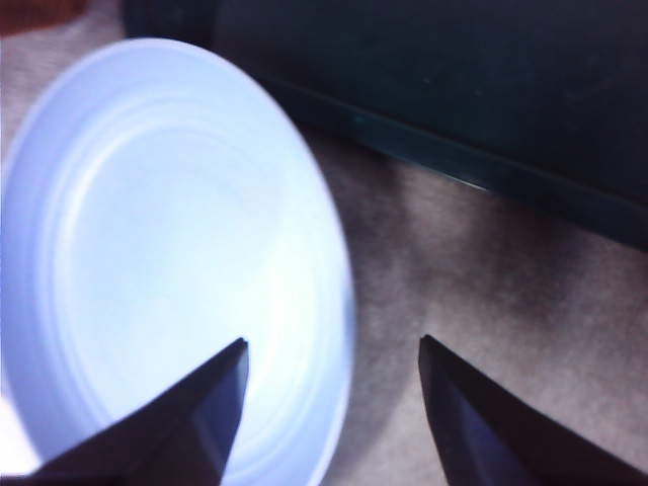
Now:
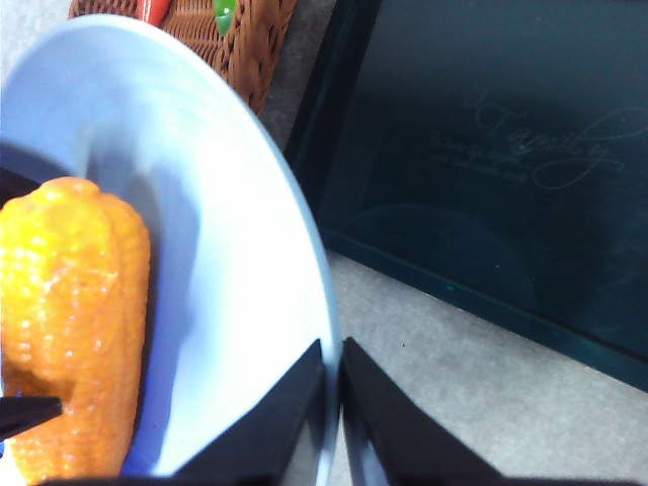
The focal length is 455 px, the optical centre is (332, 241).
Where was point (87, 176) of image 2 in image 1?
out of view
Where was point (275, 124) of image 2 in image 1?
out of view
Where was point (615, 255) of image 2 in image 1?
[586, 53]
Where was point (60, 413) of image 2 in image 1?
out of view
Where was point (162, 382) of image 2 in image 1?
out of view
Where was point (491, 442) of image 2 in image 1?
[407, 328]
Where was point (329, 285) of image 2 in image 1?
moved
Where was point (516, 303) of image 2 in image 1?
[446, 139]
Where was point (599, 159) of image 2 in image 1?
out of view
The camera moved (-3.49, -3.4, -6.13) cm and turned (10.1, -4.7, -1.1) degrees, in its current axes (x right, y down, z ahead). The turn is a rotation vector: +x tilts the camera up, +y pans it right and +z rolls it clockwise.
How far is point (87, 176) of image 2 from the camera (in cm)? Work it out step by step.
Match in image 1: out of view, so can't triangulate
Estimated depth ≈ 17.9 cm
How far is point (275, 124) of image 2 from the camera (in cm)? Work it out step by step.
Match in image 1: out of view, so can't triangulate
Estimated depth ≈ 30.6 cm
